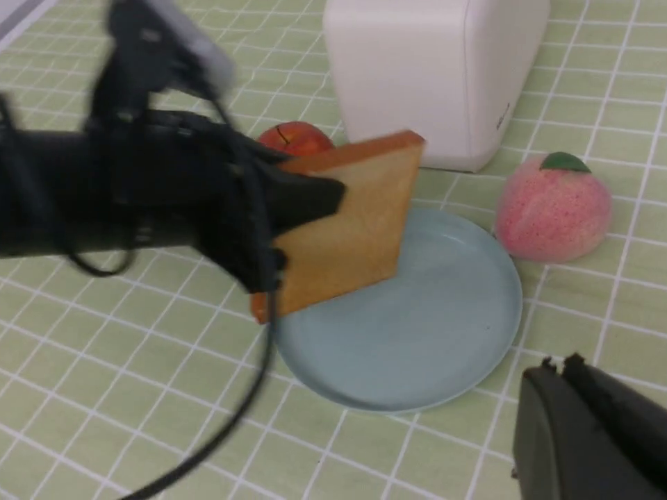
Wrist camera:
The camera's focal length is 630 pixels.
The point at (434, 237) is how far from the camera (millimetres)?
Approximately 525 mm

Would you say the point at (610, 455) lies more than 60 mm from where the camera is?
Yes

Tell me how much more distant the point at (586, 72) is than the point at (443, 411). Measure in millimetres.
Approximately 192 mm

Give me the range from the camera to the point at (502, 273). Measure in millimetres.
Approximately 481 mm

Please tell me the depth of the point at (58, 459) as seen from the camera. Measure in millimetres.
Approximately 485 mm

From where this photo was taken, how far away is the point at (661, 167) (millimetres)?
Approximately 524 mm

Compute the norm of the vector from the point at (610, 455) to the point at (443, 411). Measure in millimetres.
Approximately 356 mm

